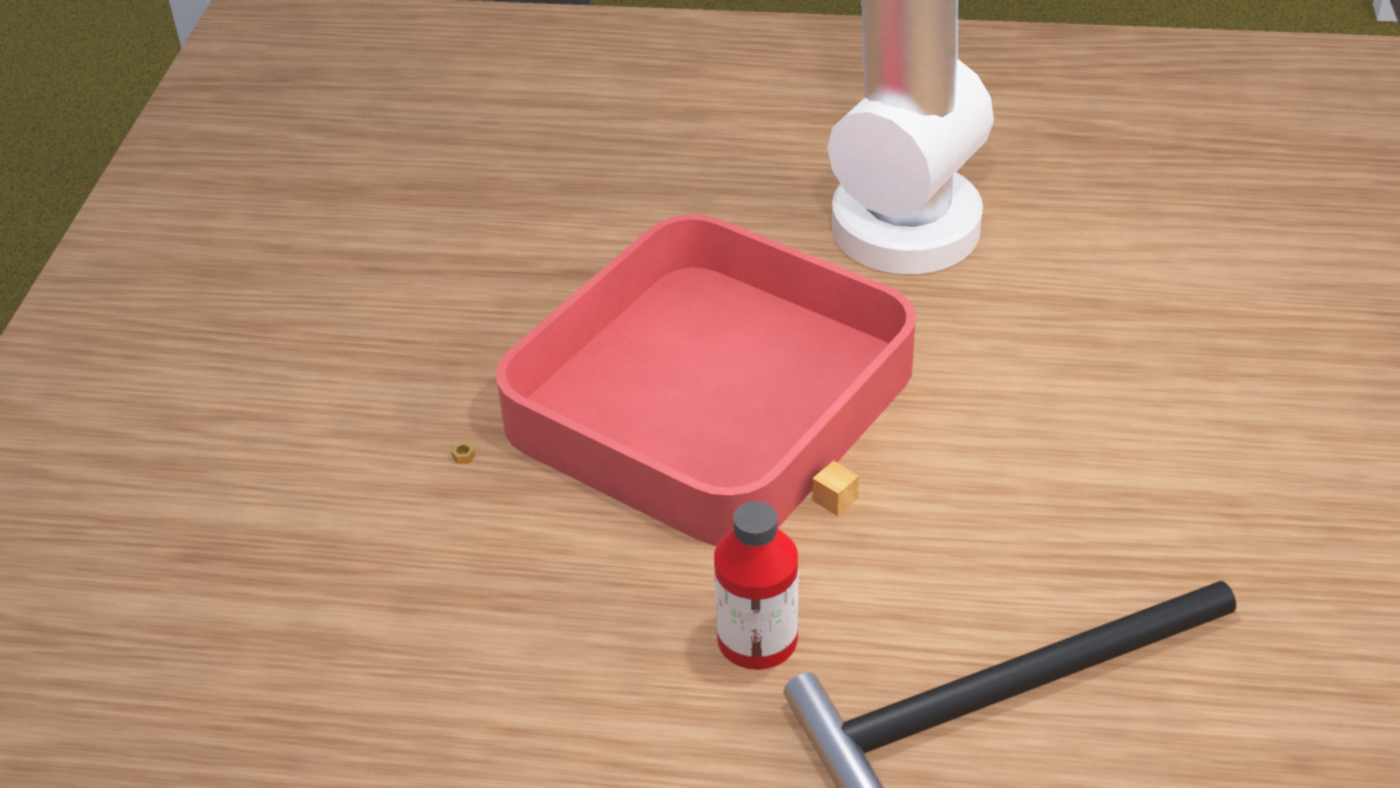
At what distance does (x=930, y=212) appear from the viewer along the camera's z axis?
1.603 metres

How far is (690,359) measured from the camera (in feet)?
5.040

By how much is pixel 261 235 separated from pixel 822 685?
0.746m

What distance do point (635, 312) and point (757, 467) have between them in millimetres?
221

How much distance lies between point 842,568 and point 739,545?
0.154 meters

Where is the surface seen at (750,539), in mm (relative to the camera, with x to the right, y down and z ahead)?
(34, 98, 1221)

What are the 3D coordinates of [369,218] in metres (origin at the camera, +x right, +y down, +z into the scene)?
(-0.312, -0.165, 1.703)

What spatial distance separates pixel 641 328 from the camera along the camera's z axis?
5.145 feet

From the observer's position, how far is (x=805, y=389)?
1504 millimetres

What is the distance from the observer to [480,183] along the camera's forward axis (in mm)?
1739

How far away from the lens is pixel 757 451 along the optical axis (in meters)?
1.451

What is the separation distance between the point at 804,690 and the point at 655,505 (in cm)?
21.8

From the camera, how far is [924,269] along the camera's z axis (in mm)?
1607

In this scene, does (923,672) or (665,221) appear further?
(665,221)

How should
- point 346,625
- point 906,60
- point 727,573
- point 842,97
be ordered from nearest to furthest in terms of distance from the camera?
point 727,573, point 346,625, point 906,60, point 842,97

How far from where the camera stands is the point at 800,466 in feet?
4.539

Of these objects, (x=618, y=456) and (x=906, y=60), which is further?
(x=906, y=60)
